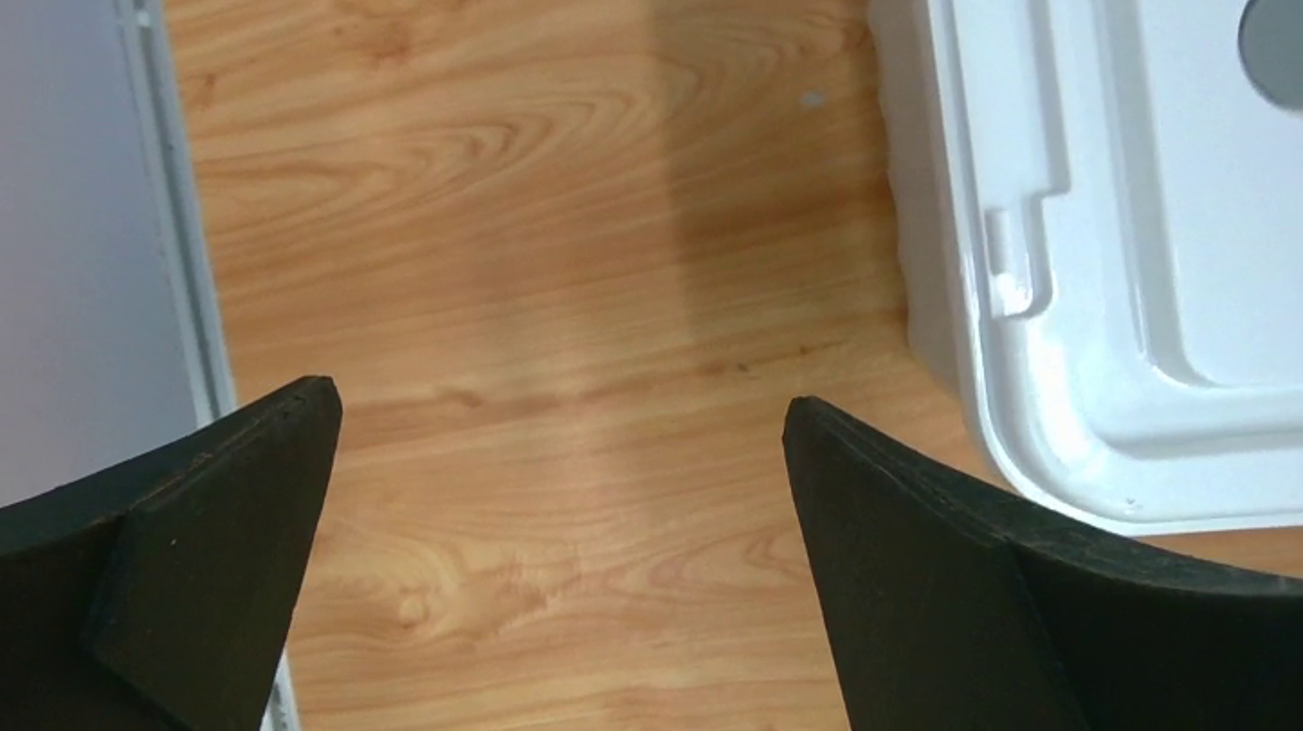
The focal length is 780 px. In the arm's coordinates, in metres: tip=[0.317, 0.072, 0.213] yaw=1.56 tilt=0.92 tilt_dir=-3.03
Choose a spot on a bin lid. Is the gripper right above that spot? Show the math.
Bin lid: pixel (1118, 20)
Where the gripper would land: (635, 368)
Error right in the image ≈ 0.119 m
Error up in the image ≈ 0.086 m
Image right, in the arm's axes = (cos(yaw), sin(yaw)) = (cos(1.56), sin(1.56)) = (0.011, 1.000)
Image up, in the arm's axes = (-sin(yaw), cos(yaw)) = (-1.000, 0.011)
Move = error right × image right + error up × image up = 0.119 × (0.011, 1.000) + 0.086 × (-1.000, 0.011) = (-0.085, 0.120) m
New position = tip + move = (0.317, 0.072) + (-0.085, 0.120) = (0.232, 0.192) m
Length of the move = √((-0.085)² + 0.120²) = 0.147 m
Lined up (within 0.02 m)? 0.147 ≥ 0.02, so no
